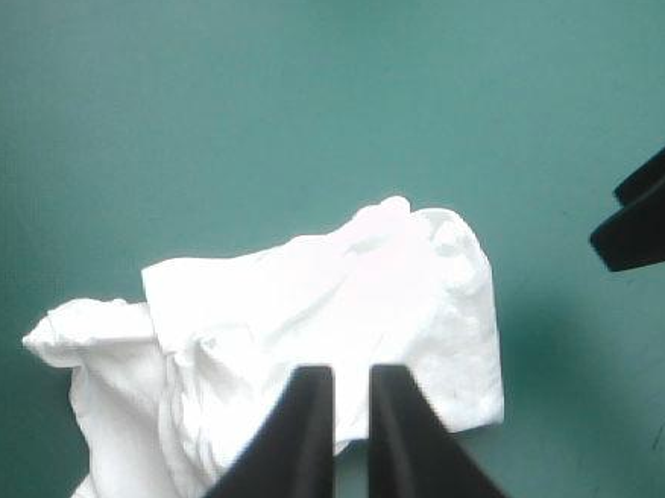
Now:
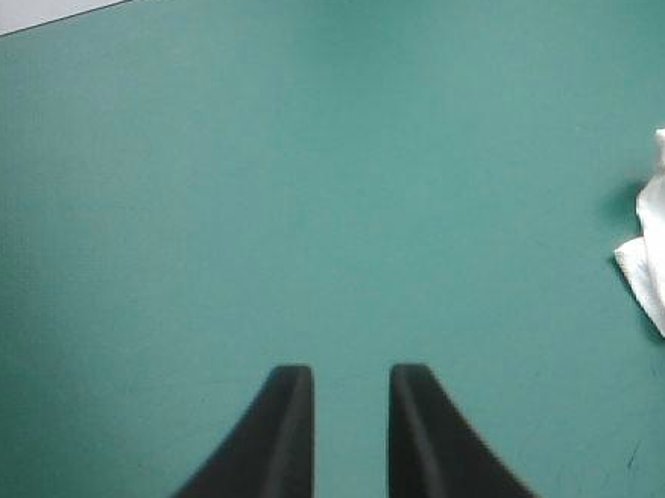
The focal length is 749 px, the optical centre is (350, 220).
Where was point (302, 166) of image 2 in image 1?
[306, 128]
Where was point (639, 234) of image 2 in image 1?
hidden
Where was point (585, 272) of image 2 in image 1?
hidden
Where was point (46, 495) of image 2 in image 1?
[40, 477]
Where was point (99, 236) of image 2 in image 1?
[91, 203]
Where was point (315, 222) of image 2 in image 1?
[319, 189]
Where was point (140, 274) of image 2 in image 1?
[135, 244]
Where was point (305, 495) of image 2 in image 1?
on the gripper
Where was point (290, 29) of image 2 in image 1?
out of view
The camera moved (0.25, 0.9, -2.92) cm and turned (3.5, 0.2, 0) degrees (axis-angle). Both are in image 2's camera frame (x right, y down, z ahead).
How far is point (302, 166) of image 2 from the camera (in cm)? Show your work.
Match in image 1: (306, 128)
Lens distortion: small
With the camera's turn undone = (306, 128) rotated by (-3.5, -0.2, 0) degrees = (304, 174)
Shift in y = 174 - 166 = 8 px, too small to triangulate
Depth by eye ≈ 58.7 cm
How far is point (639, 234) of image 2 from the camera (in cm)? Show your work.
Match in image 1: hidden, so can't triangulate
Depth by eye ≈ 58.7 cm
